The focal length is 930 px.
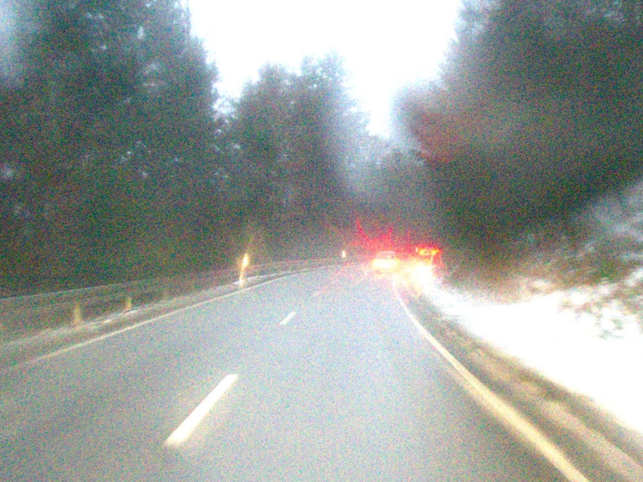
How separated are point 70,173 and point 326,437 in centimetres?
1921

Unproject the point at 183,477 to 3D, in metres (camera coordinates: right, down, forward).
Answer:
(-0.96, 1.57, 6.52)

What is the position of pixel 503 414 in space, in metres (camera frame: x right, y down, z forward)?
(1.76, 1.60, 8.92)

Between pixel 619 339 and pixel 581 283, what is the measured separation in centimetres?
668

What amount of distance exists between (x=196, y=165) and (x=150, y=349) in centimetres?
4490

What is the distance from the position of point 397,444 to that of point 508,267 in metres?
23.6

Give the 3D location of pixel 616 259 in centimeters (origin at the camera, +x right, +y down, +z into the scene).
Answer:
(667, 40, 2086)

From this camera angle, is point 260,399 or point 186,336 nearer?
point 260,399

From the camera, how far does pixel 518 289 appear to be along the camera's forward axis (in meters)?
25.8

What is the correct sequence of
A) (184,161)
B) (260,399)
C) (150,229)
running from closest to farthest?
(260,399), (150,229), (184,161)

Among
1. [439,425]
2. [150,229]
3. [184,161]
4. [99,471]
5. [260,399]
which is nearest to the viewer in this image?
[99,471]

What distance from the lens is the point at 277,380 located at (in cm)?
1133

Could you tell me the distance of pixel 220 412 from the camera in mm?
8813

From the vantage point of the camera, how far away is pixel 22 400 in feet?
30.9

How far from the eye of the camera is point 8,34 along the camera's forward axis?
25.8 m

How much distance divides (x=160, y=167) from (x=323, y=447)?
50.9 metres

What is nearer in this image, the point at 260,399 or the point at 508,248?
the point at 260,399

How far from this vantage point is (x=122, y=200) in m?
44.1

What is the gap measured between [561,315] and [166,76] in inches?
1747

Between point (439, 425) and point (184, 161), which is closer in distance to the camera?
point (439, 425)

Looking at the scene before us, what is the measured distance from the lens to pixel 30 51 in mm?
31082

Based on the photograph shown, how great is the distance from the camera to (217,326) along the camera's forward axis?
19.5 meters

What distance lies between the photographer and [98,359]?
13388 mm
